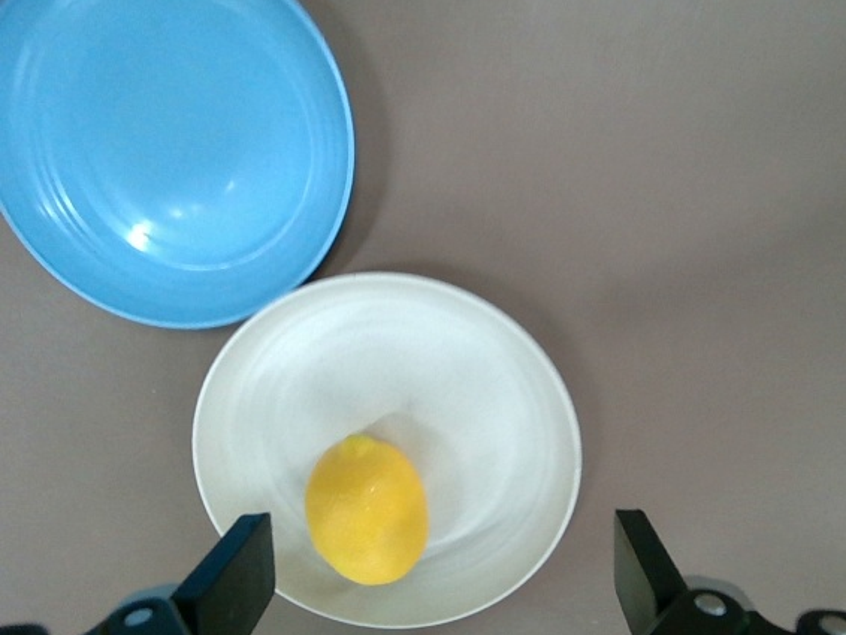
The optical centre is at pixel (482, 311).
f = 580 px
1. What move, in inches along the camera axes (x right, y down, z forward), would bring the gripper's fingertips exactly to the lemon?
(-1.9, 1.7, 5.3)
